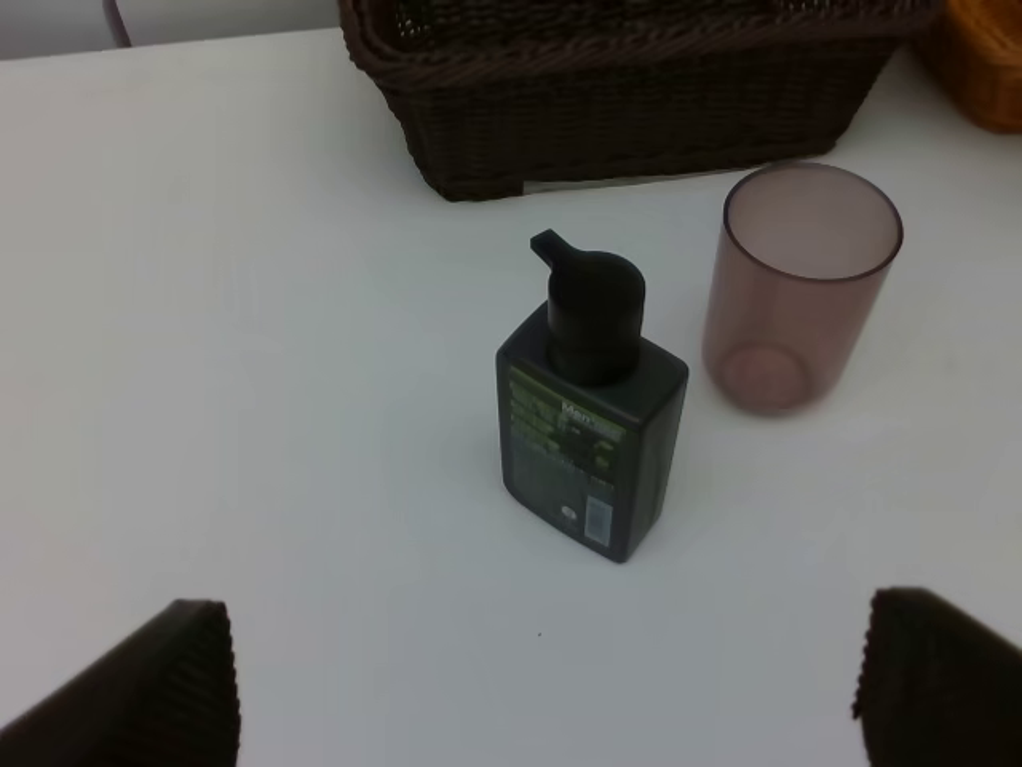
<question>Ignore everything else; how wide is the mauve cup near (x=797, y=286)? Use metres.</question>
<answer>About 0.066 metres.</answer>
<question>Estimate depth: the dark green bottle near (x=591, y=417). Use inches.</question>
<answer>12.9 inches or so.</answer>
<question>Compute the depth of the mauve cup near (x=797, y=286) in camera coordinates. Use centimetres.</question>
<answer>About 36.3 centimetres.</answer>
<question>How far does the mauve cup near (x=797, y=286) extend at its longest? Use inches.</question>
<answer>That's around 4.4 inches.</answer>
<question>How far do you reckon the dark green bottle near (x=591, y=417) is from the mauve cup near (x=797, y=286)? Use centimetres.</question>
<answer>Roughly 9.9 centimetres.</answer>
